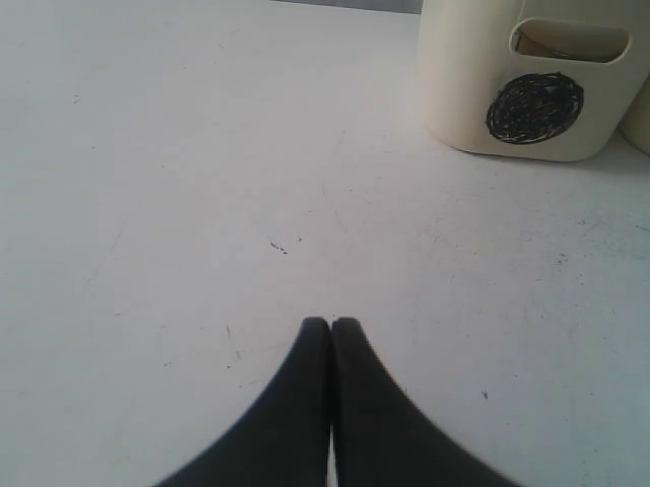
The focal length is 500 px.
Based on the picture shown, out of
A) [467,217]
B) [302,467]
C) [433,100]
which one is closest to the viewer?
[302,467]

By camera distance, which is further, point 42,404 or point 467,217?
point 467,217

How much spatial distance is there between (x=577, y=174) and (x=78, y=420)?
38.0 centimetres

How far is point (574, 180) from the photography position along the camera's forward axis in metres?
0.396

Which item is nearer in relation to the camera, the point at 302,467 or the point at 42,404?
the point at 302,467

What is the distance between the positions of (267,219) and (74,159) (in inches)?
5.93

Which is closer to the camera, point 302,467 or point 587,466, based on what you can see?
point 302,467

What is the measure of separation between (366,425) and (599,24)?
1.118 feet

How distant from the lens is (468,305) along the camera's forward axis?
0.289 m

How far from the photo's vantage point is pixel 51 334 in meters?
0.254

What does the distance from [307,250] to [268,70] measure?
25.3 centimetres

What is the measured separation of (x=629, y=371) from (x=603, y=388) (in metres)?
0.021

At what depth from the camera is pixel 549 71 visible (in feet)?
1.143

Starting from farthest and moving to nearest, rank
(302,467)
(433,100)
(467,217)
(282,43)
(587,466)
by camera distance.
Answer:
1. (282,43)
2. (433,100)
3. (467,217)
4. (587,466)
5. (302,467)

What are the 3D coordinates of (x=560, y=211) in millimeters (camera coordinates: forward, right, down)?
(365, 171, -7)

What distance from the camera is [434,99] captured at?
1.325 feet

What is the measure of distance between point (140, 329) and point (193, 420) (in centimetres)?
5.9

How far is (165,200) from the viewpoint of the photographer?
0.336m

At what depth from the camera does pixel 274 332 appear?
0.264 m

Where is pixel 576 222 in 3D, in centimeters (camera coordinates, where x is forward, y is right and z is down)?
(35.6, 17.9, 0.1)

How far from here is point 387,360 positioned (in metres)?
0.256

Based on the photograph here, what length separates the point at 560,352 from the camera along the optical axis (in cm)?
27.0

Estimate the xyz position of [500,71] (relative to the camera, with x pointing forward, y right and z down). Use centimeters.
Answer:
(35.3, 12.4, -10.5)
